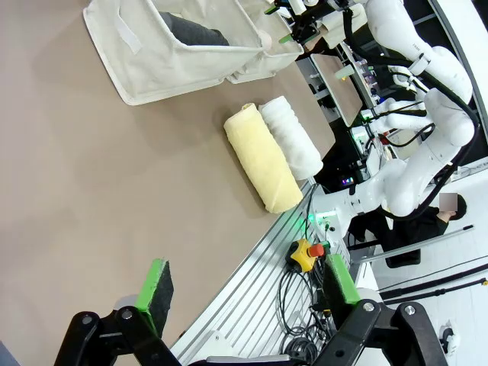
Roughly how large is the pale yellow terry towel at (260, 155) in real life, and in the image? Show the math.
Real span ≈ 20.7 cm
Opposite edges: (237, 113), (289, 208)
Span in pixels = √((289 − 237)² + (208 − 113)²) = 108 px
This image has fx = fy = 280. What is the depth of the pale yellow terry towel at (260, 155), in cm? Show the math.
Distance = focal length × real span ÷ span in pixels = 280 × 20.7 ÷ 108 = 53.7 cm
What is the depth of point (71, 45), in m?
0.325
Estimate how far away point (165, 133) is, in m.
0.426
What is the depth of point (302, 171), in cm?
66.1
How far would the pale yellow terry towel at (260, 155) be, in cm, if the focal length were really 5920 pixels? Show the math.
Distance = focal length × real span ÷ span in pixels = 5920 × 20.7 ÷ 108 = 1134.7 cm
